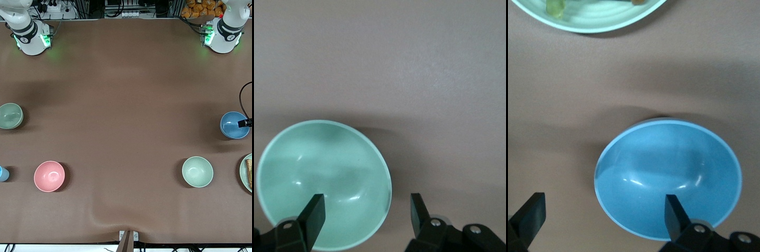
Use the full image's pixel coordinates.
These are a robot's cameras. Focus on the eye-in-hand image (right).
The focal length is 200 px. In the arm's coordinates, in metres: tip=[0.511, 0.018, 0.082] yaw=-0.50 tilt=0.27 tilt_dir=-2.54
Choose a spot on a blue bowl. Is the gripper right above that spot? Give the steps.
Blue bowl: pixel (668, 176)
Spot straight below the gripper: (616, 164)
Offset right in the picture ≈ 0.061 m
Offset up in the picture ≈ -0.022 m
Picture right, in the arm's axes = (cos(yaw), sin(yaw)) = (cos(-0.50), sin(-0.50)) = (0.878, -0.479)
Picture up, in the arm's axes = (-sin(yaw), cos(yaw)) = (0.479, 0.878)
Move = offset right · picture right + offset up · picture up = 0.061 · (0.878, -0.479) + (-0.022) · (0.479, 0.878) = (0.043, -0.049) m
Target = tip + move = (0.511, 0.018) + (0.043, -0.049) = (0.554, -0.031) m
Length of the move = √(0.043² + (-0.049)²) = 0.065 m
Lined up (within 0.02 m)? 0.065 ≥ 0.02, so no
